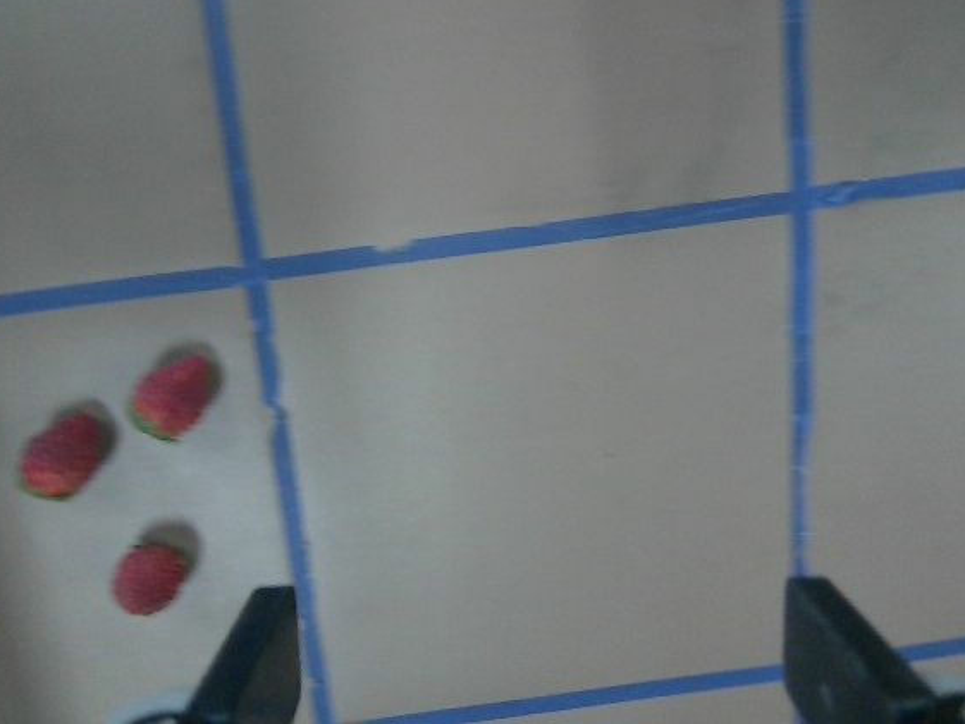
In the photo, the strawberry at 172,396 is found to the left of the gripper.
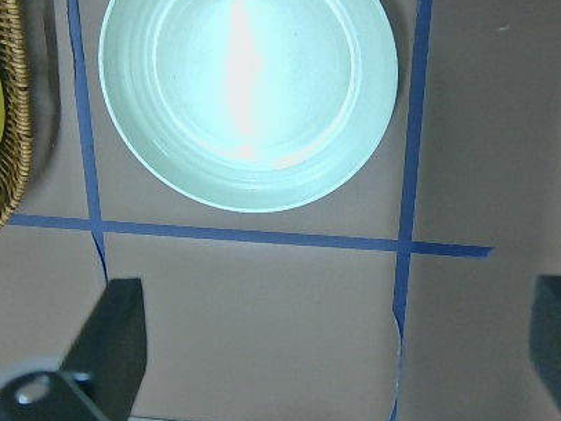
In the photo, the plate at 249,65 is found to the left of the gripper.
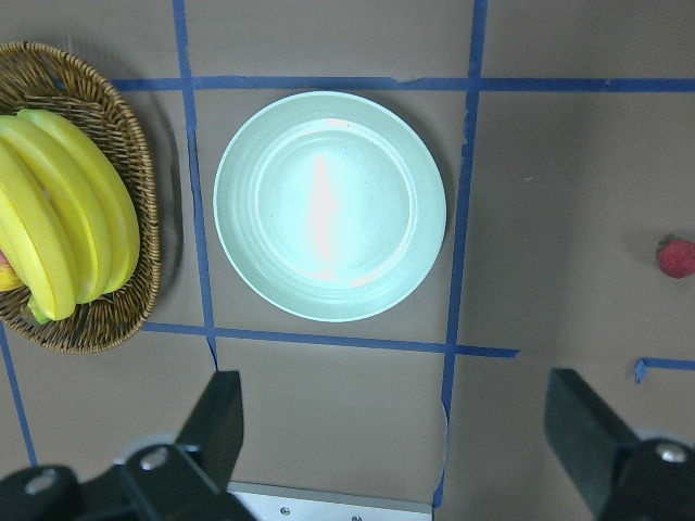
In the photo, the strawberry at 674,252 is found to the right of the gripper.
